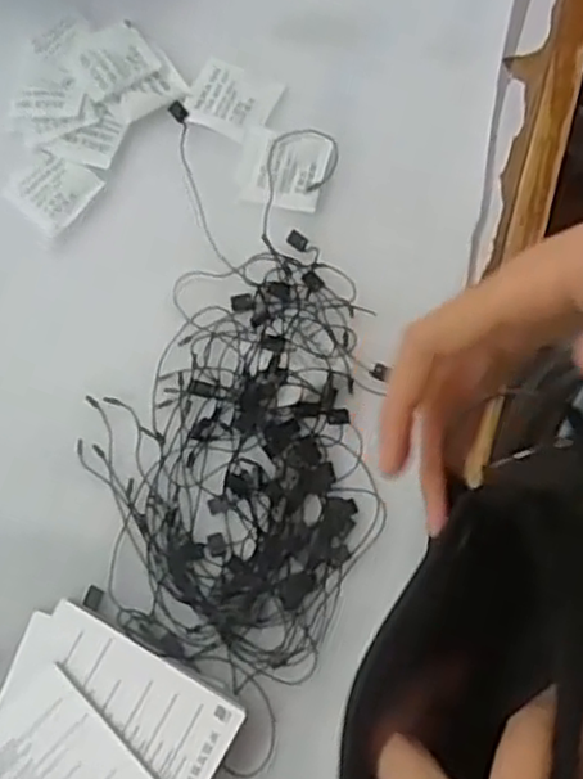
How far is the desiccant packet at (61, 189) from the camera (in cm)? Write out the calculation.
Edges: (98, 172), (41, 232)
True size ≈ 4.1 cm
Apparent size = √((98 - 41)² + (232 - 172)²) = 83 px
Focal length ≈ 890 px
Depth = focal length × true size / apparent size = 890 × 4.1 / 83 = 44.0 cm
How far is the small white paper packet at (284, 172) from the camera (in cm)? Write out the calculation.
Edges: (240, 167), (334, 167)
True size ≈ 4.6 cm
Apparent size = 334 - 240 = 94 px
Depth = focal length × true size / apparent size = 890 × 4.6 / 94 = 43.6 cm
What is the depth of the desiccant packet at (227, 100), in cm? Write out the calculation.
Edges: (192, 84), (269, 117)
True size ≈ 4.3 cm
Apparent size = √((269 - 192)² + (117 - 84)²) = 84 px
Depth = focal length × true size / apparent size = 890 × 4.3 / 84 = 45.6 cm
